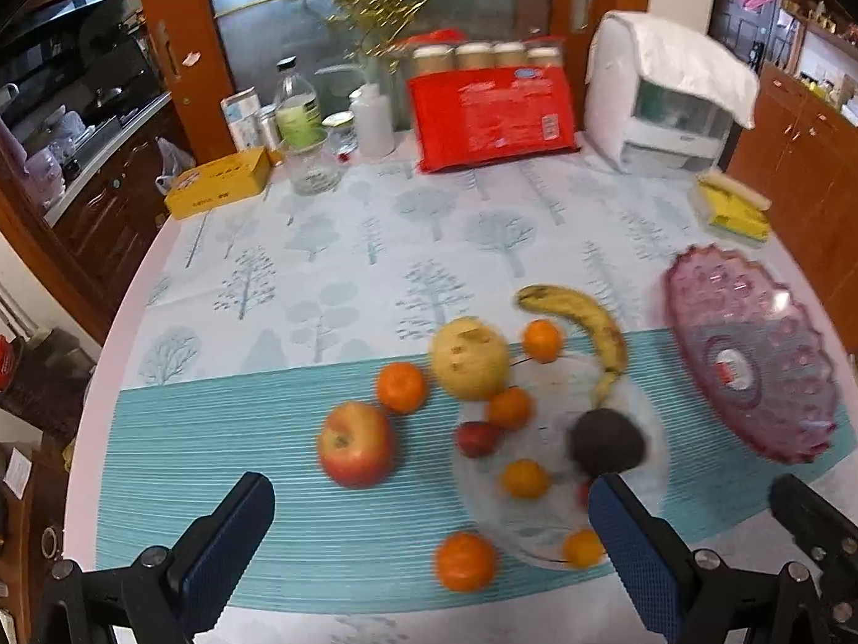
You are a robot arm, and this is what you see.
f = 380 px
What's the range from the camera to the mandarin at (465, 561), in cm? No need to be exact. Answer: ~24 centimeters.
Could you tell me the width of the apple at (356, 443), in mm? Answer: ~61 millimeters.
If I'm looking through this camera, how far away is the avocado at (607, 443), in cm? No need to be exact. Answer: ~26 centimeters.
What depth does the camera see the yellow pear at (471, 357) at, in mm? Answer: ~288 millimeters.
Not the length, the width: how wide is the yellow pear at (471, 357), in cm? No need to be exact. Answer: ~7 centimeters.
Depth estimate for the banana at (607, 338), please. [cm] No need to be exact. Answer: ~34 centimeters.
